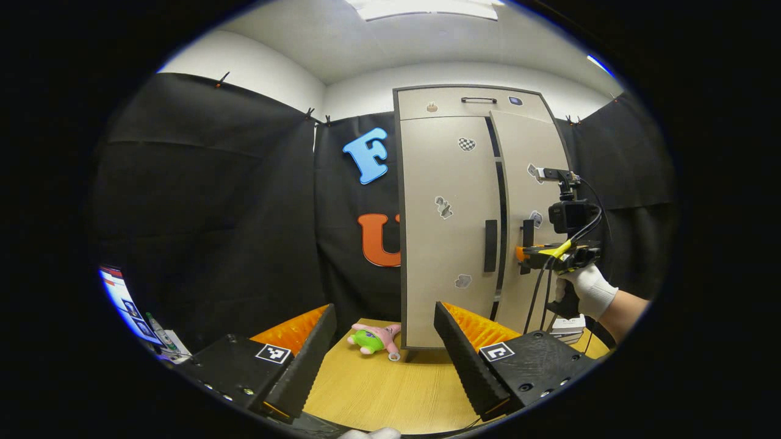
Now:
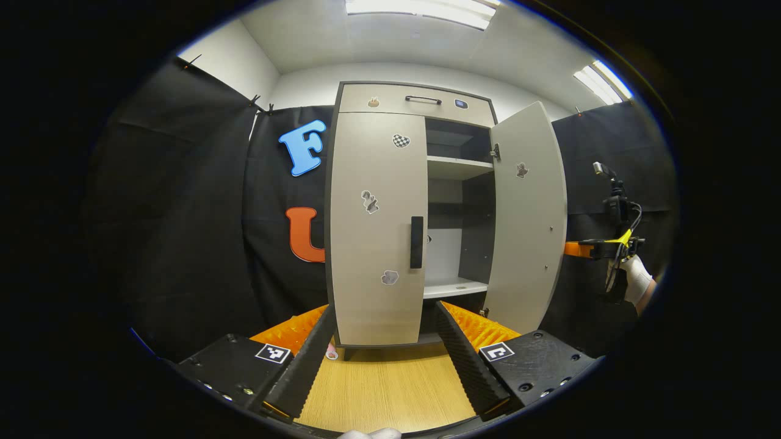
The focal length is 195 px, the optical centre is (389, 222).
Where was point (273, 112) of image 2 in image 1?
[331, 123]
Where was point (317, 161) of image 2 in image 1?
[384, 168]
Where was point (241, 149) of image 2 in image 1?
[307, 160]
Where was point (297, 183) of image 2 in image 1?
[367, 191]
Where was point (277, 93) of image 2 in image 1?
[329, 104]
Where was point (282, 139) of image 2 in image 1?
[345, 149]
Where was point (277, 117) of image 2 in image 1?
[337, 128]
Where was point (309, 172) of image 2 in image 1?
[378, 179]
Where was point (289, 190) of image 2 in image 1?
[359, 198]
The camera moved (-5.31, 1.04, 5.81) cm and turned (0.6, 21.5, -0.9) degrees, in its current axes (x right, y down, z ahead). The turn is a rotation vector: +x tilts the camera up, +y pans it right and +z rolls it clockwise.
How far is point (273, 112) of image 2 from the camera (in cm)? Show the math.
Match in image 1: (331, 123)
Lens distortion: too large to triangulate
Estimated depth ≈ 83.3 cm
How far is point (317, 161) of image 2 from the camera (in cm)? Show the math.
Match in image 1: (384, 168)
Lens distortion: too large to triangulate
Estimated depth ≈ 90.3 cm
